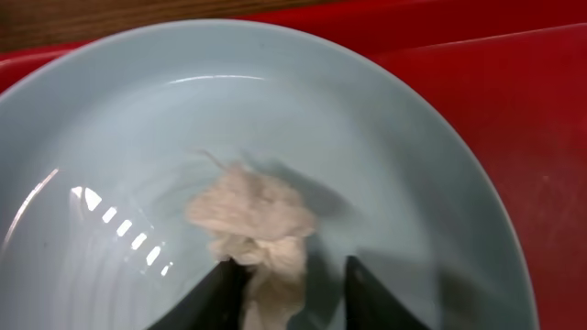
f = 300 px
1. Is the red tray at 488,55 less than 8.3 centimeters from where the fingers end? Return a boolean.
False
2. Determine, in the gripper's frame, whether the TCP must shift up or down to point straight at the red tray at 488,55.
Up
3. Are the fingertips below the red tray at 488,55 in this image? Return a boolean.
True
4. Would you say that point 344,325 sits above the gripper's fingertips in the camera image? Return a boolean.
False
